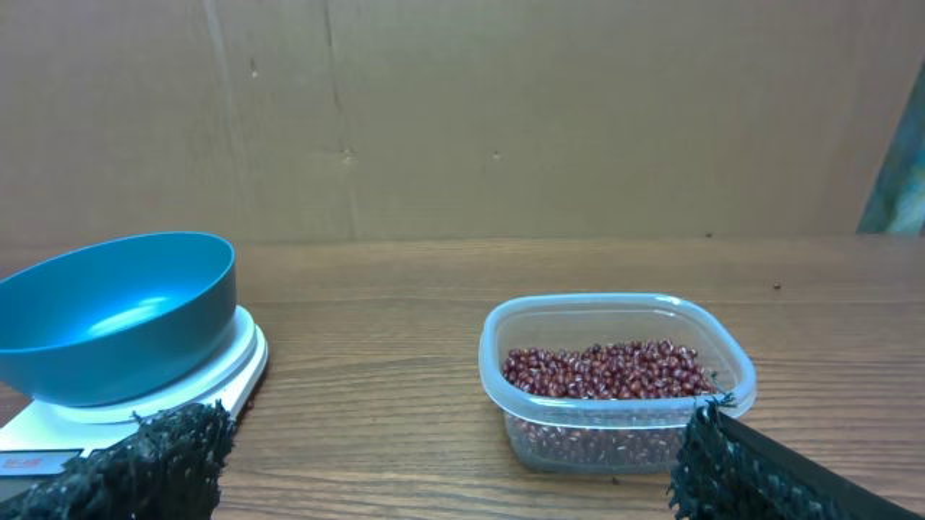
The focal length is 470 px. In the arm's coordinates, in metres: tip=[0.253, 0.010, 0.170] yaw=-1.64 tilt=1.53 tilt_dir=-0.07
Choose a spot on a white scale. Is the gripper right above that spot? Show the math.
White scale: pixel (52, 434)
Going straight down, the gripper lands: below the image
Error right in the image ≈ -0.279 m
Error up in the image ≈ 0.155 m
Image right, in the arm's axes = (cos(yaw), sin(yaw)) = (cos(-1.64), sin(-1.64)) = (-0.069, -0.998)
Image up, in the arm's axes = (-sin(yaw), cos(yaw)) = (0.998, -0.069)
Move = error right × image right + error up × image up = -0.279 × (-0.069, -0.998) + 0.155 × (0.998, -0.069) = (0.174, 0.268) m
New position = tip + move = (0.253, 0.010) + (0.174, 0.268) = (0.427, 0.278) m
Length of the move = √(0.174² + 0.268²) = 0.320 m
Lined up (within 0.02 m)? 0.320 ≥ 0.02, so no
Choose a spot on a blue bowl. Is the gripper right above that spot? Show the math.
Blue bowl: pixel (117, 312)
Going straight down, the gripper lands: below the image
Error right in the image ≈ -0.298 m
Error up in the image ≈ 0.264 m
Image right, in the arm's axes = (cos(yaw), sin(yaw)) = (cos(-1.64), sin(-1.64)) = (-0.069, -0.998)
Image up, in the arm's axes = (-sin(yaw), cos(yaw)) = (0.998, -0.069)
Move = error right × image right + error up × image up = -0.298 × (-0.069, -0.998) + 0.264 × (0.998, -0.069) = (0.284, 0.279) m
New position = tip + move = (0.253, 0.010) + (0.284, 0.279) = (0.537, 0.289) m
Length of the move = √(0.284² + 0.279²) = 0.398 m
Lined up (within 0.02 m)? 0.398 ≥ 0.02, so no
